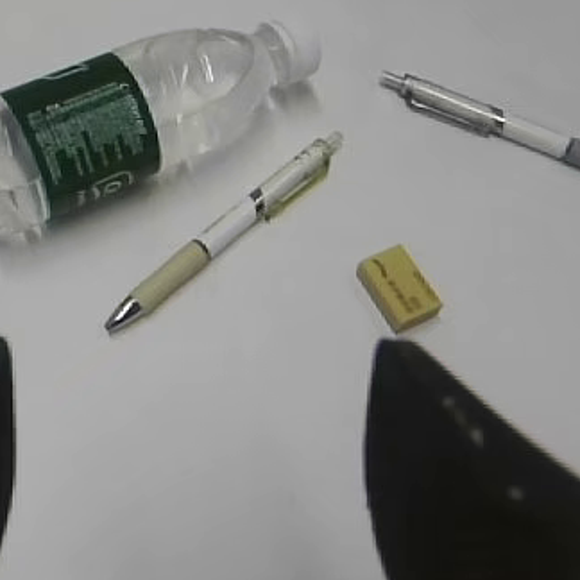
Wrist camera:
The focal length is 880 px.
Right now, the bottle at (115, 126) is 25 cm from the gripper tips.
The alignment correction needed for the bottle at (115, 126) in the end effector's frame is 3 cm to the left and 4 cm down.
